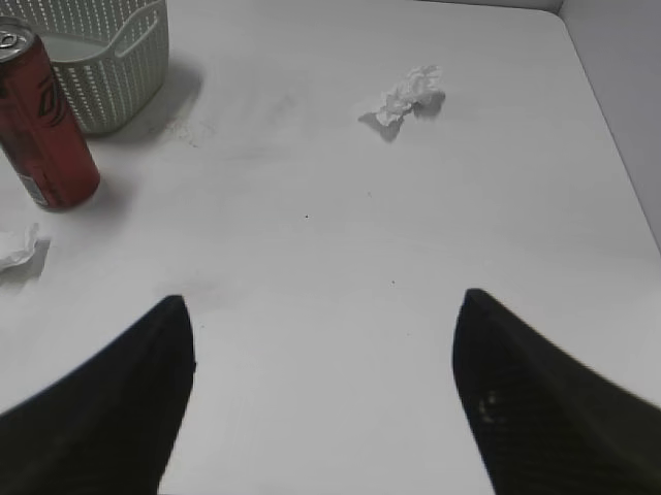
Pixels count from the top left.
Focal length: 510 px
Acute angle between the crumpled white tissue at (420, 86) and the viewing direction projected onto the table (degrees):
50
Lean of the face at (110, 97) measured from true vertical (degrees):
11
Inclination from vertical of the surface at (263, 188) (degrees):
90
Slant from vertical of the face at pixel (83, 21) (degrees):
14
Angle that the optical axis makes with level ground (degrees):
55
